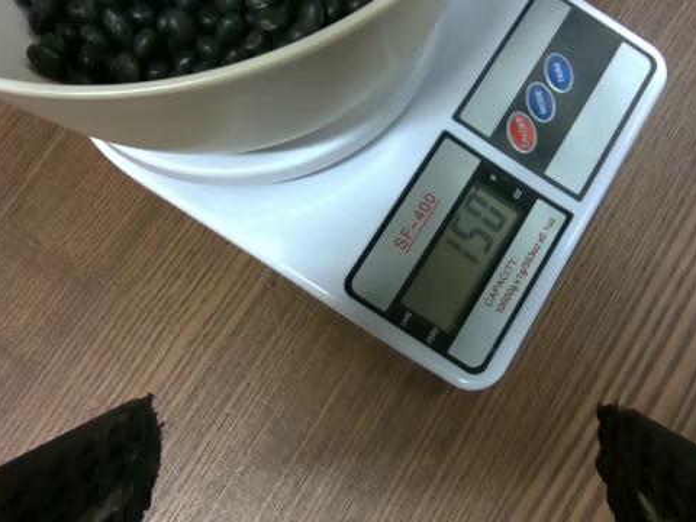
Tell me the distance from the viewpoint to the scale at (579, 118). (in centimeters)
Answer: It's about 16.8 centimeters away.
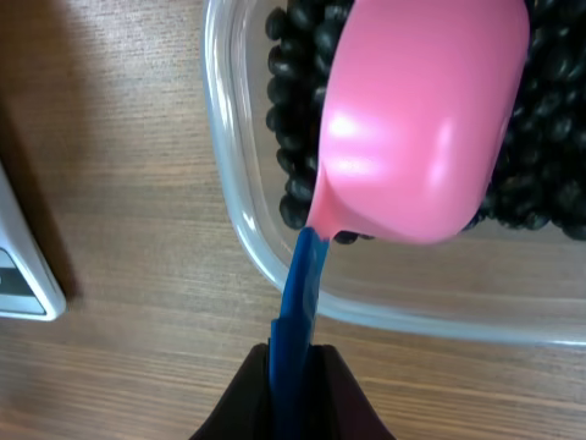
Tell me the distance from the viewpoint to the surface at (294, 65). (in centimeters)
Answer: It's about 12.0 centimeters away.
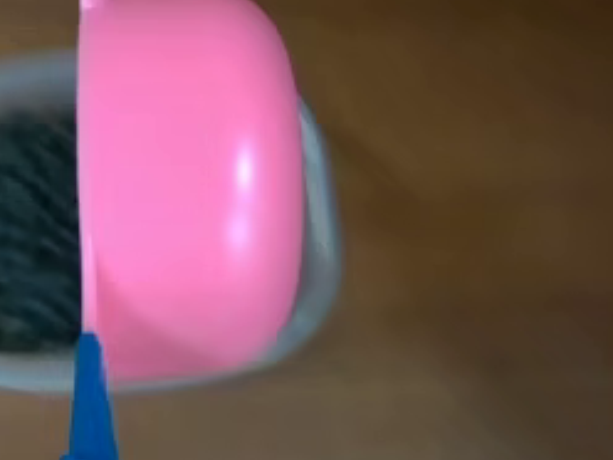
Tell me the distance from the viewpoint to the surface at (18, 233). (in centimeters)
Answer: It's about 29.0 centimeters away.
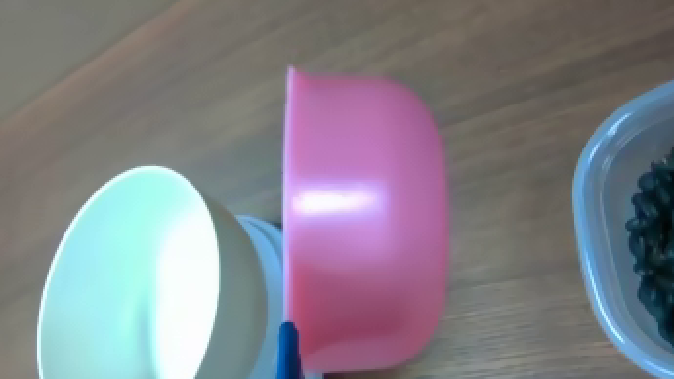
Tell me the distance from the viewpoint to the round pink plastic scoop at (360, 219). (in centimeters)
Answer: It's about 12.7 centimeters away.
